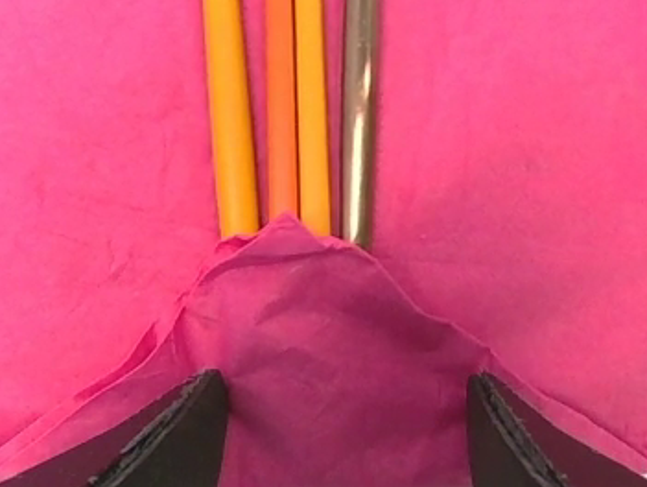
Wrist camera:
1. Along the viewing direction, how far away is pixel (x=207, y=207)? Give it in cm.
15.5
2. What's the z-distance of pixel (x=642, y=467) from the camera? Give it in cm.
15.0
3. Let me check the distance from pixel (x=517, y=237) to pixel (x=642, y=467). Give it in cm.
5.7
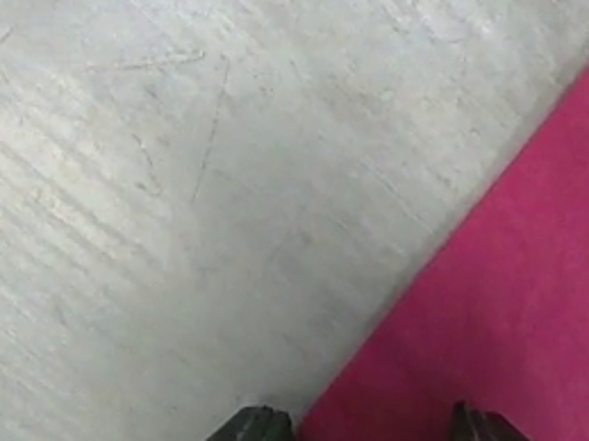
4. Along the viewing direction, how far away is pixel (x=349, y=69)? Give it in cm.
14.2
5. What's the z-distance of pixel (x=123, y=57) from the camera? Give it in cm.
14.3
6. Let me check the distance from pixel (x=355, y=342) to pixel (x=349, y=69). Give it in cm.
4.4
